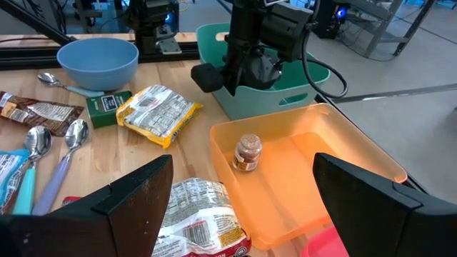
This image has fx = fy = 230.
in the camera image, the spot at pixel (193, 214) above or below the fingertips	Below.
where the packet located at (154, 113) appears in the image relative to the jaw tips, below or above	Above.
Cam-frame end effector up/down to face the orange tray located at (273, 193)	Down.
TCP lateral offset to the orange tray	Right: 6 centimetres.
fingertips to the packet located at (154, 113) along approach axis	29 centimetres.
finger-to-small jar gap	25 centimetres.
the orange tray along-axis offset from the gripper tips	21 centimetres.
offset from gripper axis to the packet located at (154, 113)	Left: 14 centimetres, down: 7 centimetres.
